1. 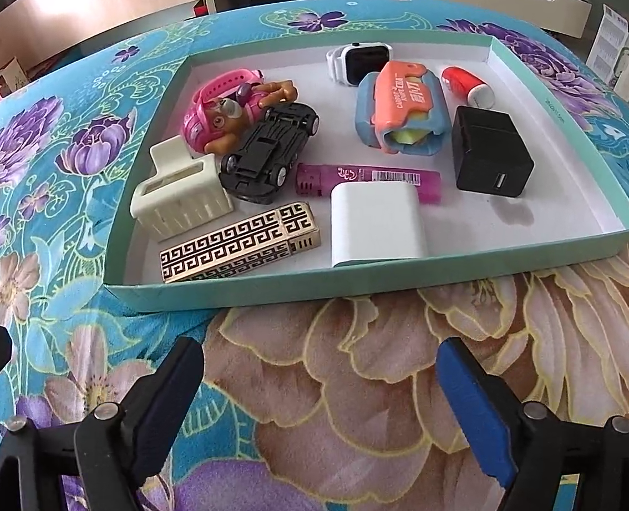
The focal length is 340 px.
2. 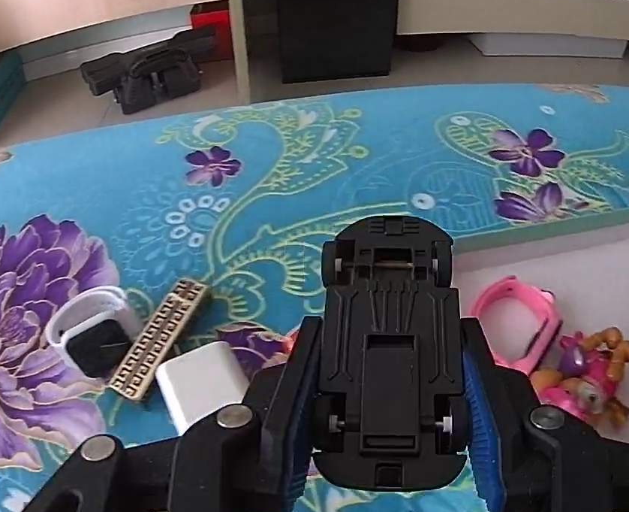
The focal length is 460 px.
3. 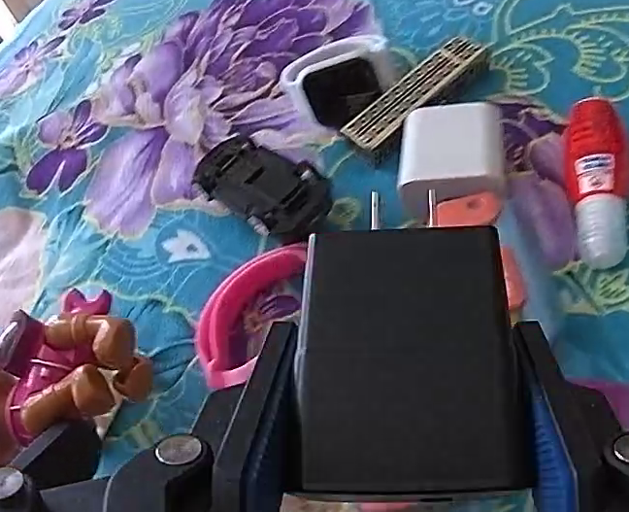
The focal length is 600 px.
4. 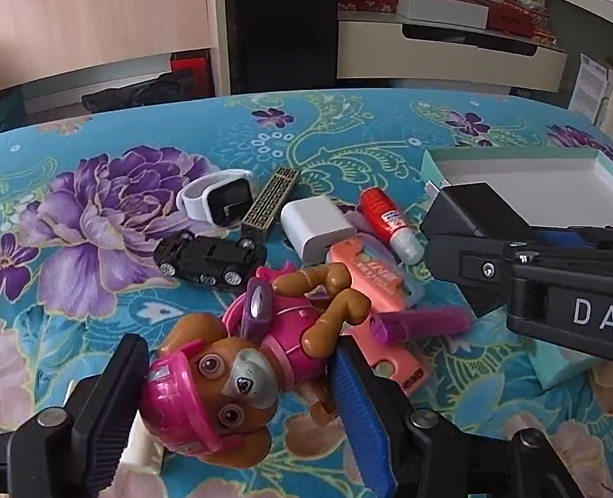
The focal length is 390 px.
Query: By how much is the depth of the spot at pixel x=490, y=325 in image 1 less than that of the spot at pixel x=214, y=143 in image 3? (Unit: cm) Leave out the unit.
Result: 17.3
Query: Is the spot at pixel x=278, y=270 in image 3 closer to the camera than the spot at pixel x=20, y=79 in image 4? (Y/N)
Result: Y
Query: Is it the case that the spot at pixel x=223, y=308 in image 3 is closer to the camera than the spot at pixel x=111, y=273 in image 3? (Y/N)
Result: Y
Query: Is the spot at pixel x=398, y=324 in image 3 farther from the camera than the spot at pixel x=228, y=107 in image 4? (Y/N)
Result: N
